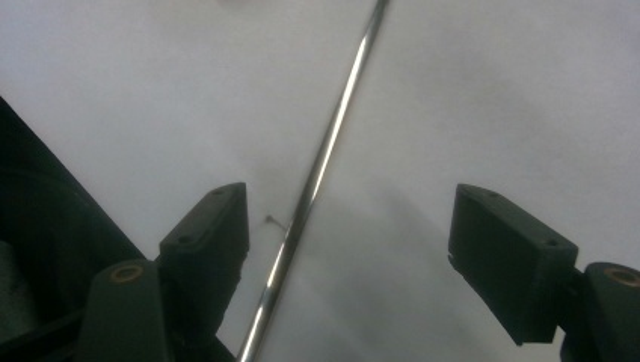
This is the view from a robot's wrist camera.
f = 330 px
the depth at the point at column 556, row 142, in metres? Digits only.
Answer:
0.128
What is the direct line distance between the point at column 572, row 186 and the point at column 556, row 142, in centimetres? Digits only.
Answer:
1.8
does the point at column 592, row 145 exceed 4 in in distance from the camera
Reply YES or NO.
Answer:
YES
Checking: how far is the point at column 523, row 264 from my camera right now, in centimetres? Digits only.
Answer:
6.9
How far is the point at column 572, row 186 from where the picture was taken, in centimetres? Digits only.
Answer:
12.7
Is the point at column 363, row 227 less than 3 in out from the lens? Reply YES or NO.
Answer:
NO
